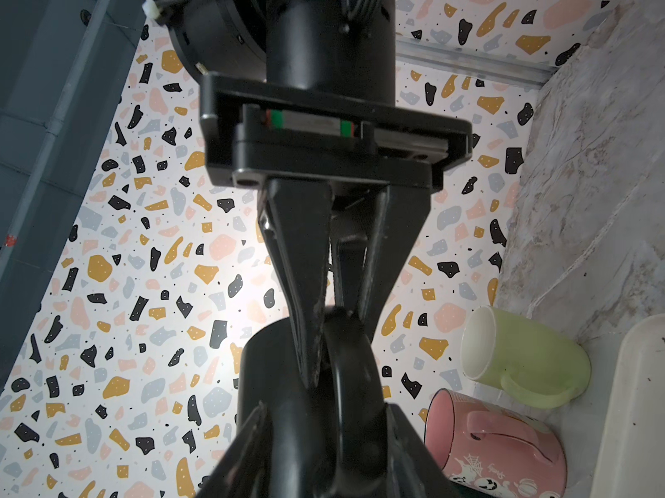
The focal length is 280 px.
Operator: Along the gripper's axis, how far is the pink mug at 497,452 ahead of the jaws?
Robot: 10.9 centimeters
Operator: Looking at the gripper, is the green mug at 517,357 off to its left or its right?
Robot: right
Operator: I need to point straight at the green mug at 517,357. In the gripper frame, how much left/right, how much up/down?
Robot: right by 19.3 centimeters, down by 11.7 centimeters
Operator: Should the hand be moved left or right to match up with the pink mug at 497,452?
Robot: right
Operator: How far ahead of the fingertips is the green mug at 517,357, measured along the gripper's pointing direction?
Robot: 14.8 centimeters
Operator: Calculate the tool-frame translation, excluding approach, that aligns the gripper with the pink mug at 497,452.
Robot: right by 17.3 centimeters, down by 19.7 centimeters
